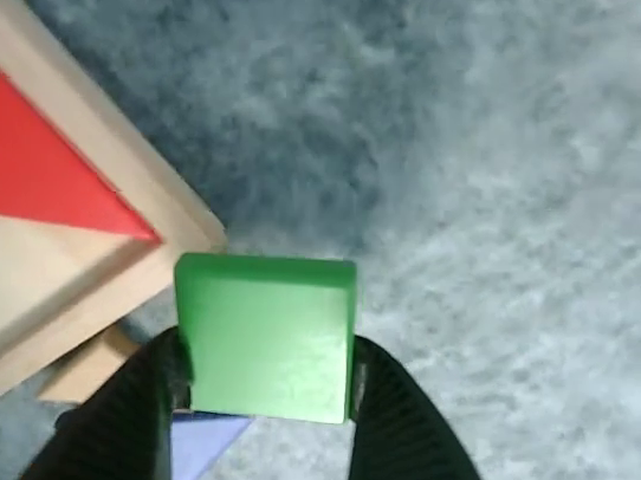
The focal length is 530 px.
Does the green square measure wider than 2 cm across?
Yes.

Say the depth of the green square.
10.6 cm.

